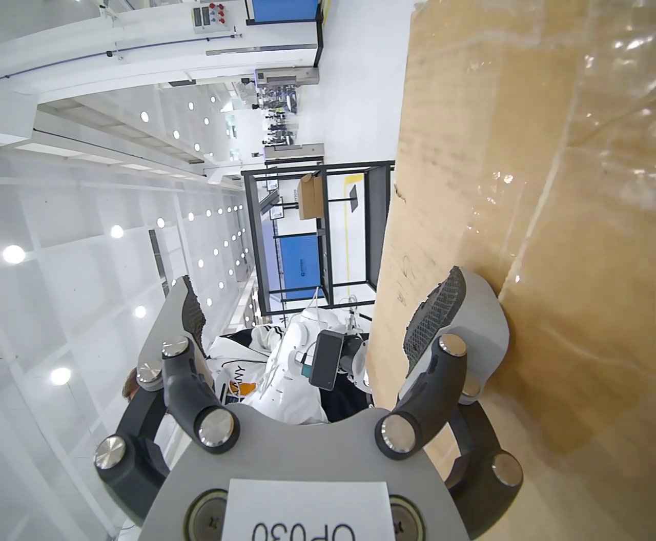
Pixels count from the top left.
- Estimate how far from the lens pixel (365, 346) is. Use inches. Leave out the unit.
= 13.8
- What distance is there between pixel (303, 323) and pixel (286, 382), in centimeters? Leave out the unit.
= 11.9
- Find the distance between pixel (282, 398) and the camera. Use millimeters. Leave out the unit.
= 478
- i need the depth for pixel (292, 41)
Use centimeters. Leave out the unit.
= 329.5
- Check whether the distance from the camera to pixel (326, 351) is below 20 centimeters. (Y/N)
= N
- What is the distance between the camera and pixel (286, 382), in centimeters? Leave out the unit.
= 46.5
